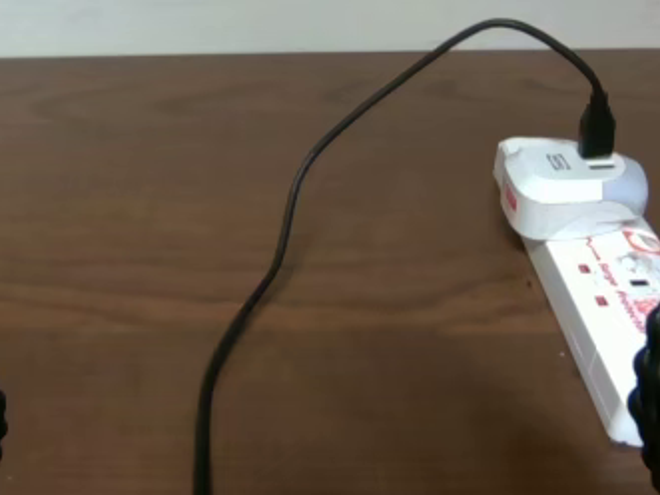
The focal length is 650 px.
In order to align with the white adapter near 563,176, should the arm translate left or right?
right
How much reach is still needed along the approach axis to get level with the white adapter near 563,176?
8.8 inches
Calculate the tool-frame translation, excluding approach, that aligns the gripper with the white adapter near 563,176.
right by 5.1 inches, down by 2.9 inches
